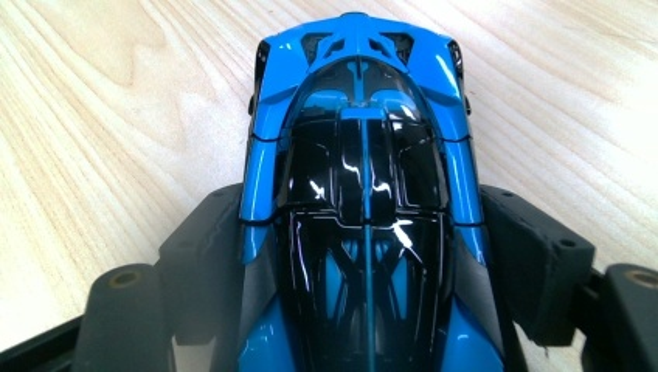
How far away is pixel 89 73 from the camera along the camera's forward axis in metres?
0.140

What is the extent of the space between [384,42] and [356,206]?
0.181 ft

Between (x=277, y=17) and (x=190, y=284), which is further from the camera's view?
(x=277, y=17)

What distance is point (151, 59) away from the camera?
142 mm

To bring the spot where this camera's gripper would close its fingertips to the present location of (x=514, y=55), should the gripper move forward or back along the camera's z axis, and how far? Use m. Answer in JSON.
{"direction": "forward", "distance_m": 0.026}

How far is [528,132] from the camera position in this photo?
4.82 inches

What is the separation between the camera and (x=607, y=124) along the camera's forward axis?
12.3 centimetres

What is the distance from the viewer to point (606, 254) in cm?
10.3

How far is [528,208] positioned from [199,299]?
0.073 metres

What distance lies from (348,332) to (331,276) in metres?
0.010

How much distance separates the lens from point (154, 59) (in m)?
0.142

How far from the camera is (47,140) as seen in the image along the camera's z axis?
0.126 meters

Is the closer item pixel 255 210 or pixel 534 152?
pixel 255 210

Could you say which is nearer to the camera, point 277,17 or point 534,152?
point 534,152

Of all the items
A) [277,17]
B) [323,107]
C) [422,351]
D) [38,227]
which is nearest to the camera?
[422,351]

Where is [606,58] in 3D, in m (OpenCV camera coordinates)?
(0.113, -0.052, 0.136)

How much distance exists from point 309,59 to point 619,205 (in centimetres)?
11.0

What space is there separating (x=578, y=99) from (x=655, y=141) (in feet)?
0.093

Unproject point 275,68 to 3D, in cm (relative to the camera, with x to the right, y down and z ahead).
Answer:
(-1.5, -3.2, 9.3)

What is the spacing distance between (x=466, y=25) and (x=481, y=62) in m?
0.022

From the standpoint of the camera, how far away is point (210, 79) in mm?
136

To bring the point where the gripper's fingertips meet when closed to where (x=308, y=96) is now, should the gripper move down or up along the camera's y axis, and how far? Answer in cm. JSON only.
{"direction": "up", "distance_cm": 2.9}

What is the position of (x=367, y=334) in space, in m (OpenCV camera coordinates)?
(0.007, 0.027, 0.061)

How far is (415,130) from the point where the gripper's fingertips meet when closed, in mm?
42

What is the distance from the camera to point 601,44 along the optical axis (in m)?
0.139

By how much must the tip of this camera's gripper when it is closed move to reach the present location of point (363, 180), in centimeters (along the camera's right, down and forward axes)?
(-0.2, -0.8, -4.4)

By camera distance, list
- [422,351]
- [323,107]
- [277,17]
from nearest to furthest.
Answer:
[422,351] → [323,107] → [277,17]
